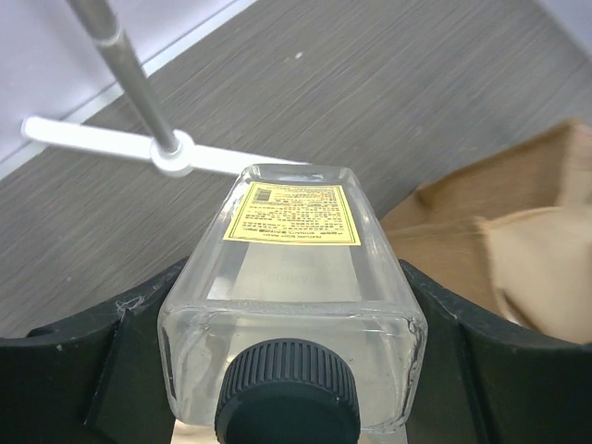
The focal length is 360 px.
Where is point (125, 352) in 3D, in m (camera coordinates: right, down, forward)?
(-0.039, 0.029, 0.081)

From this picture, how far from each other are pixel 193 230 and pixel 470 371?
0.439 m

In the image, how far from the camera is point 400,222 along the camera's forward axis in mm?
485

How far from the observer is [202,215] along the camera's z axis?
0.482 metres

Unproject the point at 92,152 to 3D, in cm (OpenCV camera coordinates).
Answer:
(-26.8, -9.4, 47.1)

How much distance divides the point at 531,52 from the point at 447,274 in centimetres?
48.1

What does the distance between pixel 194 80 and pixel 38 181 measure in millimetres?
245

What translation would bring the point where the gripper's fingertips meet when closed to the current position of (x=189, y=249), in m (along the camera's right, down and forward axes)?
(-0.137, 0.017, 0.323)

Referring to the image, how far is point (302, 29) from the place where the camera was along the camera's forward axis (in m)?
0.540

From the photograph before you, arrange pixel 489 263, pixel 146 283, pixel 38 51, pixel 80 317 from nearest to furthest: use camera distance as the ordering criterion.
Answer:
pixel 80 317 < pixel 146 283 < pixel 489 263 < pixel 38 51

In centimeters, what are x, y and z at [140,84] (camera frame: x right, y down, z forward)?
(-12.7, -11.3, 29.3)

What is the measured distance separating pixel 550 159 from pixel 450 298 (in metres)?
0.261

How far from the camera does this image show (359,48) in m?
0.546

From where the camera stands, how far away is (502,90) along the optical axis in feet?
1.854

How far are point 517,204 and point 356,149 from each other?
0.254 m

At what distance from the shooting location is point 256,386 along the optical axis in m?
0.084

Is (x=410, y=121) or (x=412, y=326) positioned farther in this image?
(x=410, y=121)

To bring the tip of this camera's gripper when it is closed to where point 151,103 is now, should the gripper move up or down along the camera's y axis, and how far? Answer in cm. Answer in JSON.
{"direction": "up", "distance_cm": 12.6}

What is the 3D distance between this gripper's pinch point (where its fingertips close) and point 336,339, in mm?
53

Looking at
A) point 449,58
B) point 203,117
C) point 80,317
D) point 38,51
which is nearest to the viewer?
point 80,317

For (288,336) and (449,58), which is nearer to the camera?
(288,336)

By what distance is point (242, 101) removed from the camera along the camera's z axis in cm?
51.2

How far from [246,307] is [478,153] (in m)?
0.545

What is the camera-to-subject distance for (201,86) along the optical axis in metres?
0.508

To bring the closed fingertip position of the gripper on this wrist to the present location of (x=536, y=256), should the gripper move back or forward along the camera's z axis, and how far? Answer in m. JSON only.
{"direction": "forward", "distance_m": 0.127}

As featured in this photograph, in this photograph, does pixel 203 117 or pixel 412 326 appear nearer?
pixel 412 326

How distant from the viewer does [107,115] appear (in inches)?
19.16
